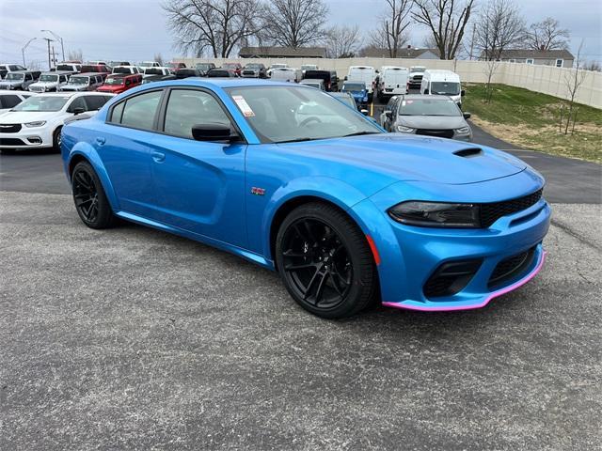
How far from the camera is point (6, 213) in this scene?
20.9ft

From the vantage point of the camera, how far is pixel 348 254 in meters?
3.03

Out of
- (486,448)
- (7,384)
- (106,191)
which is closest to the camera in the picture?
(486,448)

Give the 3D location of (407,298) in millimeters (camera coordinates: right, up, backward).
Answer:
(618, -422, -2881)

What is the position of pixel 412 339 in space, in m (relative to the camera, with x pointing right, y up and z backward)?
(0.69, -0.70, -3.07)

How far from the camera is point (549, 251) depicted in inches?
188

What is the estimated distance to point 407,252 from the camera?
2.79m

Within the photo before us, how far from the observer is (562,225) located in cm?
576

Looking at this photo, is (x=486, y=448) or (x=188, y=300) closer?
(x=486, y=448)

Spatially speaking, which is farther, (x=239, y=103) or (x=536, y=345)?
(x=239, y=103)

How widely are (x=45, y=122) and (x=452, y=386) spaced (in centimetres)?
1327

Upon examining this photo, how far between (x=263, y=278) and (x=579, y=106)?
31.7 metres

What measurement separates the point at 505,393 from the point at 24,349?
2.74 meters

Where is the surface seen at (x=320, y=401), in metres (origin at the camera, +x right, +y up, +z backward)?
(0.10, -0.88, -2.48)

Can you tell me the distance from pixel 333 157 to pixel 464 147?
1051mm

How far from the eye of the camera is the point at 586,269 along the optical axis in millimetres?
4305

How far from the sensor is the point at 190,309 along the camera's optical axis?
3508 millimetres

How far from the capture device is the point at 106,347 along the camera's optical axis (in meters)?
3.01

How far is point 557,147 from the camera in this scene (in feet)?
56.3

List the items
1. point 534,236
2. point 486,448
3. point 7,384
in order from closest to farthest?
point 486,448 → point 7,384 → point 534,236

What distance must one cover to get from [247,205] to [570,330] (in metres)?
2.31

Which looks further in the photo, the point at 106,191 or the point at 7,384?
the point at 106,191

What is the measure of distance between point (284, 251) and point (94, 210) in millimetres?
2873
